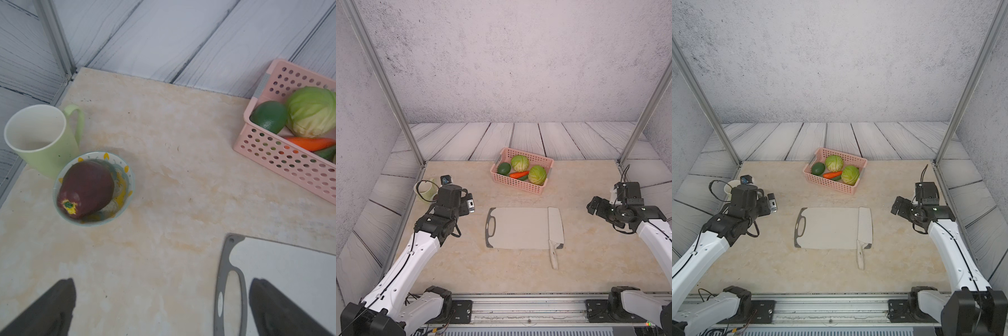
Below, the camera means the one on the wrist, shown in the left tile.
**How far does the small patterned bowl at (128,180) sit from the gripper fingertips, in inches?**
Around 8.3 in.

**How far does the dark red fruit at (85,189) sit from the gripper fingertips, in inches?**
Around 7.4 in.

